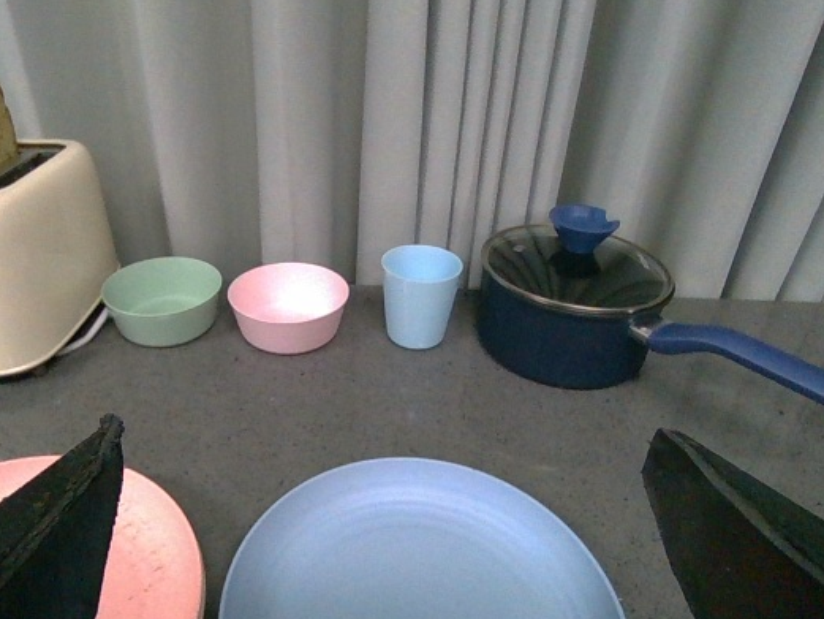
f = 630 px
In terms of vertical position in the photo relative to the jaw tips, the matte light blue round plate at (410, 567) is further down.
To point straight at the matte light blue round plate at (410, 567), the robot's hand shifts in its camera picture down.
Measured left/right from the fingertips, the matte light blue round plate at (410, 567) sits 4.2 cm right.
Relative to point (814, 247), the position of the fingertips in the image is lower.
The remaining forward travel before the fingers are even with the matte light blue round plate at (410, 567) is 17.8 cm.
